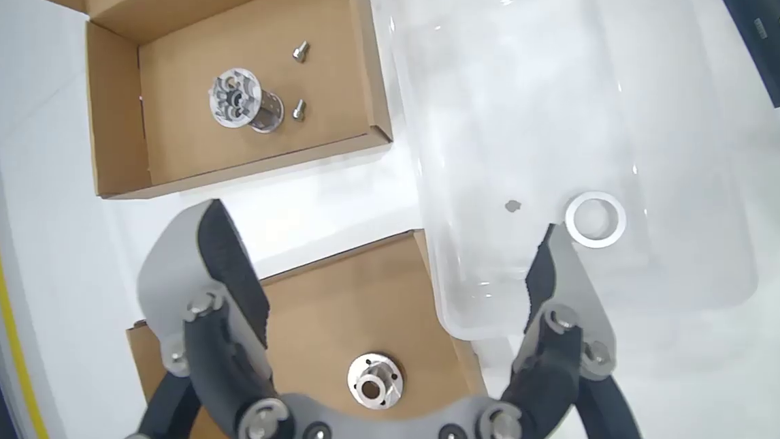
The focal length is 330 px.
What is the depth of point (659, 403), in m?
0.27
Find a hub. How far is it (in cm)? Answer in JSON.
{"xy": [376, 380], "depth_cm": 31.1}
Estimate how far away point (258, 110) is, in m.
0.30
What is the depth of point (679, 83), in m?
0.27
